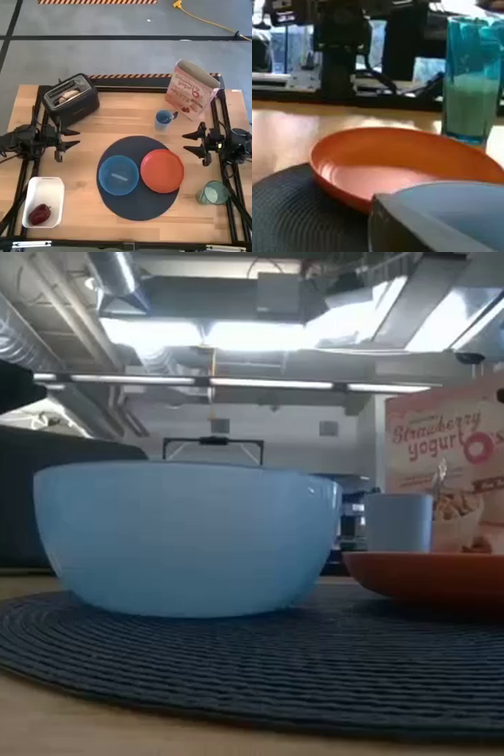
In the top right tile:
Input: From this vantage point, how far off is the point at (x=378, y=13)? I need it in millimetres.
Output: About 558 mm.
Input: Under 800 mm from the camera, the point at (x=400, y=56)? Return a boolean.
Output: False
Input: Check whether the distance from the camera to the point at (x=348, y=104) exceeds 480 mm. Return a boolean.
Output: True
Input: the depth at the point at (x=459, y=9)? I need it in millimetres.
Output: About 1209 mm.
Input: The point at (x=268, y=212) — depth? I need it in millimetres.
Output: About 421 mm.
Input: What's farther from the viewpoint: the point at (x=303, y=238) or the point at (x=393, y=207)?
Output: The point at (x=303, y=238).
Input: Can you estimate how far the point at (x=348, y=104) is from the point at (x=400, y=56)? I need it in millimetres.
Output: About 374 mm.
